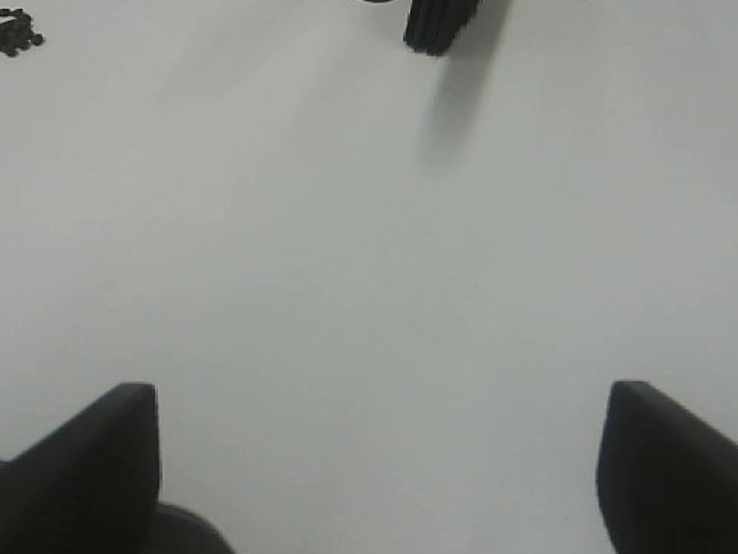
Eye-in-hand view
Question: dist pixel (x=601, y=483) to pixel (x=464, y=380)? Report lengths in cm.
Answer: 25.5

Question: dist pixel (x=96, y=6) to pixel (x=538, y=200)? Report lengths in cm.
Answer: 36.0

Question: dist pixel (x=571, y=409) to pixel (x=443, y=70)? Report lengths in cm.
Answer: 26.1

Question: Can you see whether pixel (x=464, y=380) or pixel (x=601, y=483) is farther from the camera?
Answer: pixel (x=464, y=380)

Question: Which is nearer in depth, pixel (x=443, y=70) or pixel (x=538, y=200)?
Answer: pixel (x=538, y=200)

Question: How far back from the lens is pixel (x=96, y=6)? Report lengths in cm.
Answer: 55.2

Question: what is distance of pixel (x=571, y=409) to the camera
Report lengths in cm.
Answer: 36.7

